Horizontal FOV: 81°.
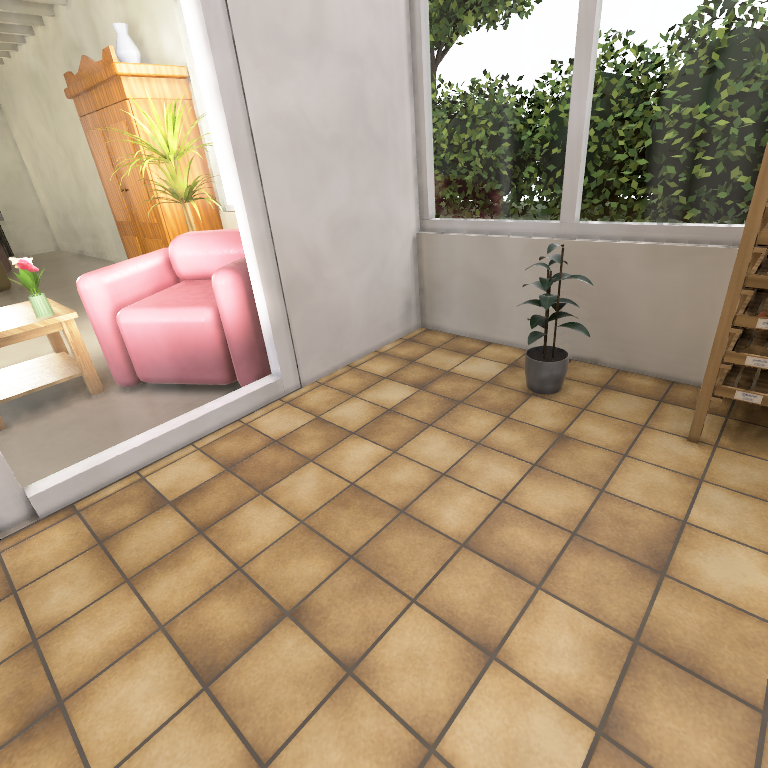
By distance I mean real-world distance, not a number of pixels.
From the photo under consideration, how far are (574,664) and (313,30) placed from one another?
238.1cm

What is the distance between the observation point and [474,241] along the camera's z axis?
2.431 meters

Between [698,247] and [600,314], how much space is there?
46.9 centimetres

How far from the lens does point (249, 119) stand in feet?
5.783

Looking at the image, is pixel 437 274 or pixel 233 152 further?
pixel 437 274

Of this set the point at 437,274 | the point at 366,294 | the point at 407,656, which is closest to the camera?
the point at 407,656

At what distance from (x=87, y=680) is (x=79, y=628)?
17.0 cm

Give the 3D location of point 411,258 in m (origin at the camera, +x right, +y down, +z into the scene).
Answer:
(0.166, -0.758, 2.697)

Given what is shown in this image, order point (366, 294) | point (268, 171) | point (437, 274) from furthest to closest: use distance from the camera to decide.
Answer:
point (437, 274) > point (366, 294) > point (268, 171)

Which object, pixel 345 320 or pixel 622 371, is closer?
pixel 622 371

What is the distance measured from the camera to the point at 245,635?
1116 mm

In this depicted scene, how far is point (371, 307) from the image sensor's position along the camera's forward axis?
2.544 metres

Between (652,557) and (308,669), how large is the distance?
94.0 centimetres

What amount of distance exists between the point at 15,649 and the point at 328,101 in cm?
223.4

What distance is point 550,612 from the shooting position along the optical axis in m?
1.099

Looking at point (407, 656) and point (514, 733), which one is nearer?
point (514, 733)

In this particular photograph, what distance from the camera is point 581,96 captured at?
1873mm

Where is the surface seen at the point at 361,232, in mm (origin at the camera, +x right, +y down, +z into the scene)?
(-118, -795, 2345)

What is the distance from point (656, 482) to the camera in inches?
57.77

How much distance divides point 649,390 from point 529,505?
97.5 cm

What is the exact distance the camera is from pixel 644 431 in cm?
171.9

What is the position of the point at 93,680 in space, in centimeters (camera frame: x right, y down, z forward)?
(-68.2, 69.6, 104.9)

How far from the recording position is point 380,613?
1.136m
